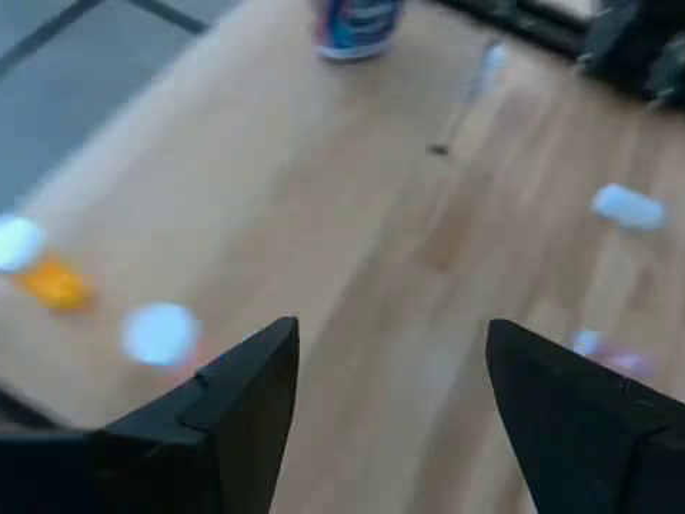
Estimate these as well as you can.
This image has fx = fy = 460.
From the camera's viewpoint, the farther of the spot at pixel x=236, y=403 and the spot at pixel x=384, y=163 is the spot at pixel x=384, y=163.
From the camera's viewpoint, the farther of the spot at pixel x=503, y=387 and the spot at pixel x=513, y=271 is the spot at pixel x=513, y=271.
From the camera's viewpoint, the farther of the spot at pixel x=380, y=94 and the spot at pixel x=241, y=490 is the spot at pixel x=380, y=94.
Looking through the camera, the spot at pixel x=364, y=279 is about 43.9 cm away.
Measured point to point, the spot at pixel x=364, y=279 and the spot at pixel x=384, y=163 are 14.9 cm apart.
